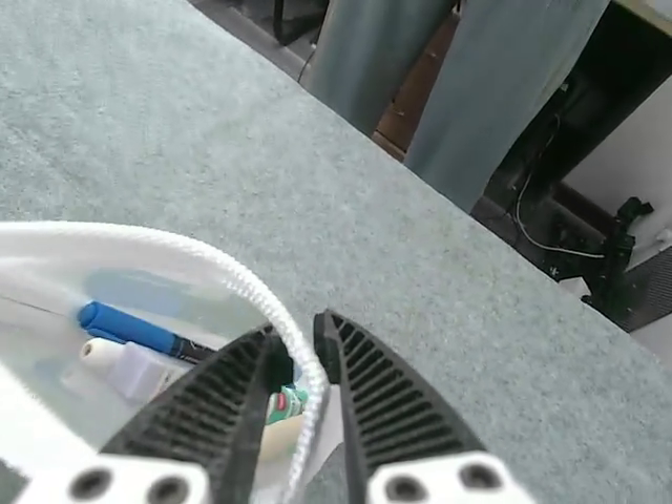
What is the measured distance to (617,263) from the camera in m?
1.49

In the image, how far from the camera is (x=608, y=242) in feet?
5.24

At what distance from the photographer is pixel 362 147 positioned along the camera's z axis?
564 millimetres

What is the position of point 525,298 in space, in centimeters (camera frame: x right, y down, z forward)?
(20.8, 5.5, 50.8)

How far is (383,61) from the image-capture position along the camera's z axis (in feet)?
3.07

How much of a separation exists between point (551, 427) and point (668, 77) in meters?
1.38

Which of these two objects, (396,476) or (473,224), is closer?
(396,476)

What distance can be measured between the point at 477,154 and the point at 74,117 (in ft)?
2.44

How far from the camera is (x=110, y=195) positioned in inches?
17.26

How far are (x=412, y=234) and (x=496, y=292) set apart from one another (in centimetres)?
10.6

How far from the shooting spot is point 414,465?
80 mm

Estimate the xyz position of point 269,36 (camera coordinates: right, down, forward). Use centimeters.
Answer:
(-23.2, -81.0, 184.3)

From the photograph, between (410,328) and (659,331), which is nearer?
(410,328)

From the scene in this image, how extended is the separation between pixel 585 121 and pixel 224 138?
1.46m

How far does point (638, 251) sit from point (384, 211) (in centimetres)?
136.4

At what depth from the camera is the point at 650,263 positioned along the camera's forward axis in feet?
4.57

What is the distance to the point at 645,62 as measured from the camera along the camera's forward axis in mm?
1363

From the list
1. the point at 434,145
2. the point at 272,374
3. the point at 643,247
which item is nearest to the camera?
the point at 272,374

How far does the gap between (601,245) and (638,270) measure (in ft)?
0.87

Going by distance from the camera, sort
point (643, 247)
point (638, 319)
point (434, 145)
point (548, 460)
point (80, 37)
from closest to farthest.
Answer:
point (548, 460), point (80, 37), point (434, 145), point (638, 319), point (643, 247)

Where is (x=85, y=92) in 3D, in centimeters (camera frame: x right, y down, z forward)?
(-25.2, -15.9, 49.5)

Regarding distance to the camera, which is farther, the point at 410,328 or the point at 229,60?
the point at 229,60

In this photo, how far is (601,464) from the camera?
0.43 m
